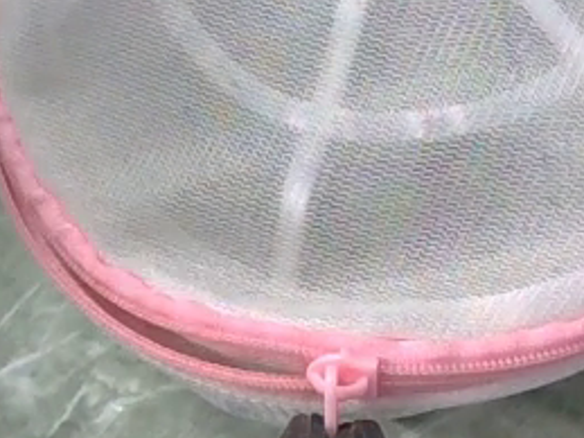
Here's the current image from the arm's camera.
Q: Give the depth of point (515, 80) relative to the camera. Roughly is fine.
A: Roughly 0.15 meters from the viewpoint.
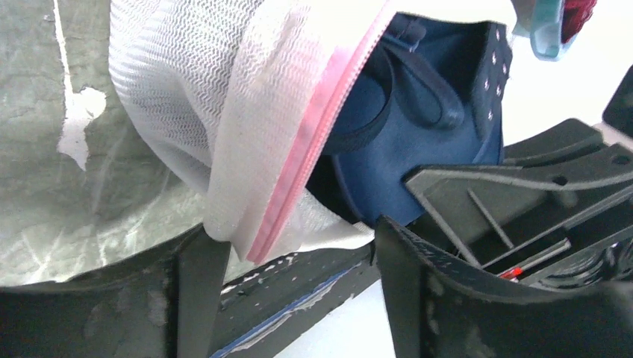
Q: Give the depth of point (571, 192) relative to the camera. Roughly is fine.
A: Roughly 0.17 meters from the viewpoint.
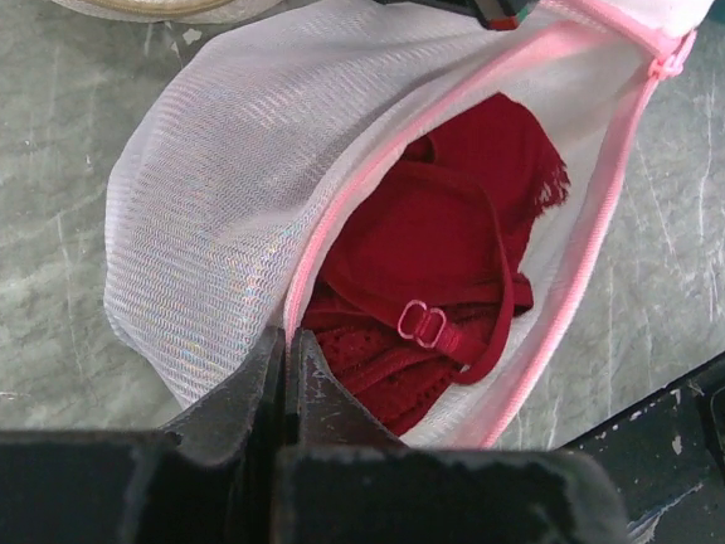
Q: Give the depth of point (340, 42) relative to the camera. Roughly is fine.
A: Roughly 0.18 meters from the viewpoint.
